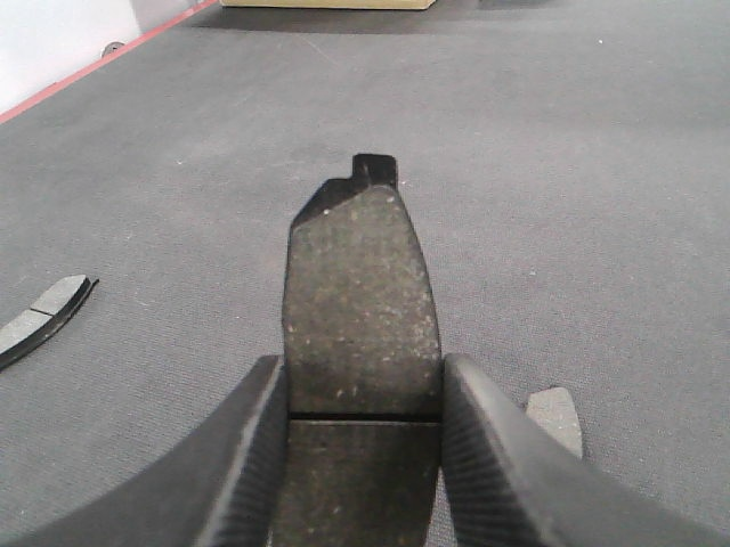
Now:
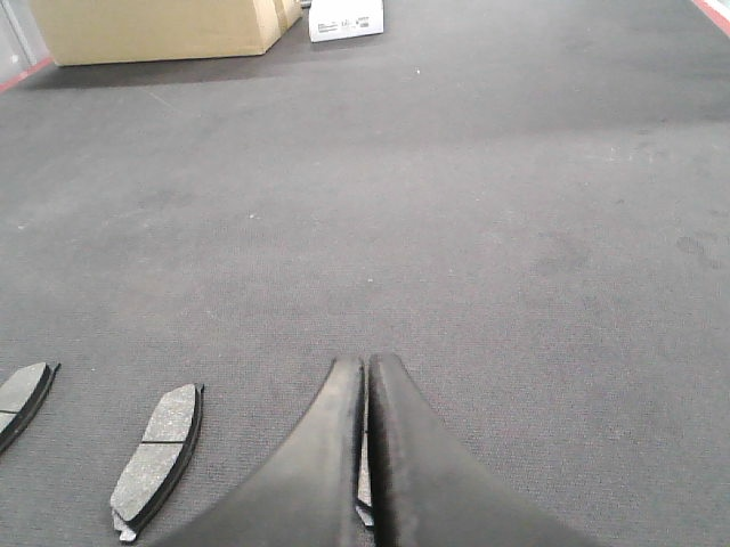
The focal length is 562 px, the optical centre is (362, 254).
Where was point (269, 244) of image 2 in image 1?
[421, 215]
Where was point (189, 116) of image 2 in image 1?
[346, 69]
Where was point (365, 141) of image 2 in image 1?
[534, 115]
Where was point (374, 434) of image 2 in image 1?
on the gripper
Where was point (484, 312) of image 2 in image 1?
[671, 334]
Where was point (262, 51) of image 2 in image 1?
[425, 6]
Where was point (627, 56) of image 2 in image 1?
out of view
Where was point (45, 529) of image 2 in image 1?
hidden
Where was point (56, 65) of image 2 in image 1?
[221, 5]
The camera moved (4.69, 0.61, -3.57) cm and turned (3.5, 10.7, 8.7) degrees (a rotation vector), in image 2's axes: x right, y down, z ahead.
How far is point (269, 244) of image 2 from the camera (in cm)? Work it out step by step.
In image 1: (421, 215)
Lens distortion: small
With the camera's turn undone = (421, 215) rotated by (-3.5, -10.7, -8.7) degrees = (312, 249)
Shift in x = 312 - 269 = 43 px
Pixels from centre = 312 - 362 = -50 px
Depth = (focal length * move right - pixels from centre * move ahead) / shift = (562 * 4.69 - (-50) * (-3.57)) / 43 = (2635.78 - 178.5) / 43 = 2457.28 / 43 = 57.1 cm
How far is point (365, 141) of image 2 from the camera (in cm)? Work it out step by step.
In image 1: (534, 115)
Lens distortion: small
With the camera's turn undone = (534, 115) rotated by (-3.5, -10.7, -8.7) degrees = (404, 140)
Shift in x = 404 - 365 = 39 px
Pixels from centre = 404 - 362 = 42 px
Depth = (focal length * move right - pixels from centre * move ahead) / shift = (562 * 4.69 - 42 * (-3.57)) / 39 = (2635.78 - (-149.94)) / 39 = 2785.72 / 39 = 71.4 cm
